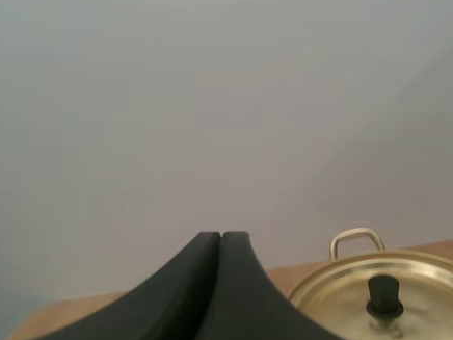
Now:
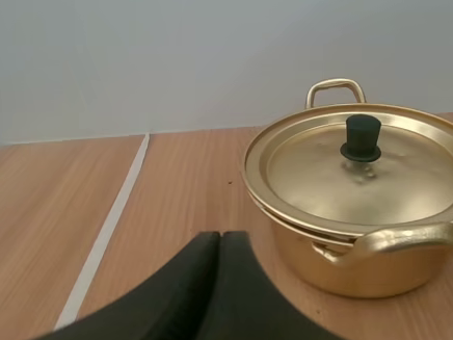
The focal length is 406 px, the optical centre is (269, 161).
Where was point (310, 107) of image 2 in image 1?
[334, 259]
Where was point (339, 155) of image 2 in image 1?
[365, 313]
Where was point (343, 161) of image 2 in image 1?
[370, 320]
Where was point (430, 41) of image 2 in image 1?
[436, 178]
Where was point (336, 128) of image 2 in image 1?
[360, 279]
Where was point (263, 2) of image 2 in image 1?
[283, 161]
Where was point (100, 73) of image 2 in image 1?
[143, 231]
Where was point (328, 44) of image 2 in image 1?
[344, 189]
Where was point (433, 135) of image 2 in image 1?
[451, 281]
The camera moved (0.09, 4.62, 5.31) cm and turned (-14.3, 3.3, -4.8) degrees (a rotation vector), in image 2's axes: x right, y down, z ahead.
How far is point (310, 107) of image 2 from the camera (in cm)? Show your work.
In image 1: (334, 259)
Lens distortion: small
With the camera's turn undone = (334, 259) rotated by (14.3, -3.3, 4.8) degrees = (305, 160)
Shift in y = 160 − 107 = 53 px
Pixels from centre = 160 − 161 = -1 px
Depth = (focal length × move down − pixels from centre × move ahead) ÷ shift = (406 × 4.62 − (-1) × 5.31) ÷ 53 = (1875.72 − (-5.31)) ÷ 53 = 1881.03 ÷ 53 = 35.5 cm
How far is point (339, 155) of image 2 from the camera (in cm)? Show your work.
In image 1: (365, 313)
Lens distortion: small
With the camera's turn undone = (365, 313) rotated by (14.3, -3.3, 4.8) degrees = (328, 210)
Shift in y = 210 − 155 = 55 px
Pixels from centre = 210 − 161 = 49 px
Depth = (focal length × move down − pixels from centre × move ahead) ÷ shift = (406 × 4.62 − 49 × 5.31) ÷ 55 = (1875.72 − 260.19) ÷ 55 = 1615.53 ÷ 55 = 29.4 cm
